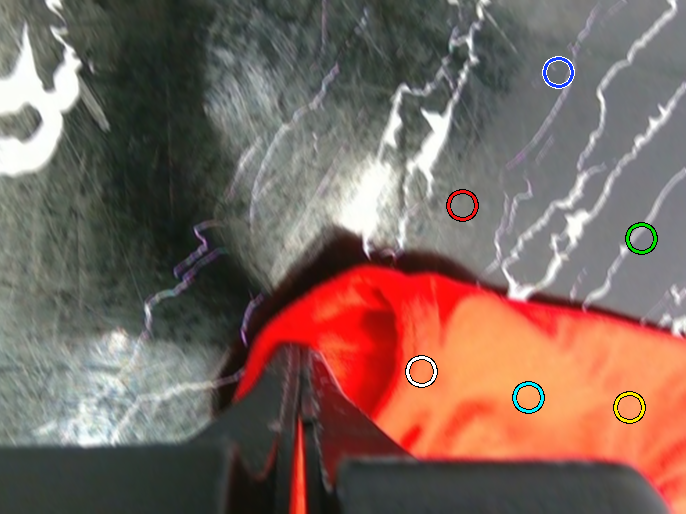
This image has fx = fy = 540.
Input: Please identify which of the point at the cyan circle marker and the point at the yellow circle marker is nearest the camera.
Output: the point at the cyan circle marker
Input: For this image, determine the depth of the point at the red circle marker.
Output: approximately 6.0 inches
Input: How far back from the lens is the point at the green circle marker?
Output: approximately 7.5 inches
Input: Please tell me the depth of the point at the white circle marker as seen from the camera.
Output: approximately 6.2 inches
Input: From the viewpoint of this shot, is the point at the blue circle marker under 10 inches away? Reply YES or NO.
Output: YES
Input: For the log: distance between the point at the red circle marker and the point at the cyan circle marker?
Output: approximately 3.1 inches
